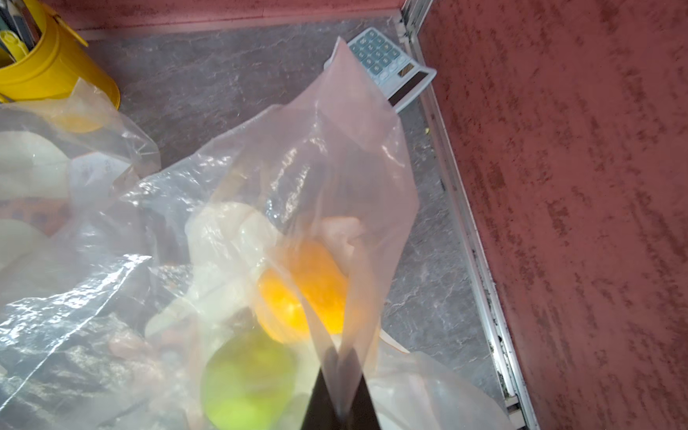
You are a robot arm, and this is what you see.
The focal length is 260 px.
which one closer to camera, the spot at pixel (64, 110) or the spot at pixel (460, 141)? -> The spot at pixel (64, 110)
How far from the calculator at (389, 61) is the spot at pixel (288, 89) in inches? -> ~7 in
Estimate the distance from the camera to the calculator at (389, 61). I need it in inches. -> ~17 in
Along the viewing direction, how far away is the spot at pixel (288, 89) in inches? -> ~17 in
Let me know the depth of the spot at pixel (451, 3). I need it in inches. -> ~17 in
How much distance separates the camera from the spot at pixel (429, 167) in inches? -> ~17 in
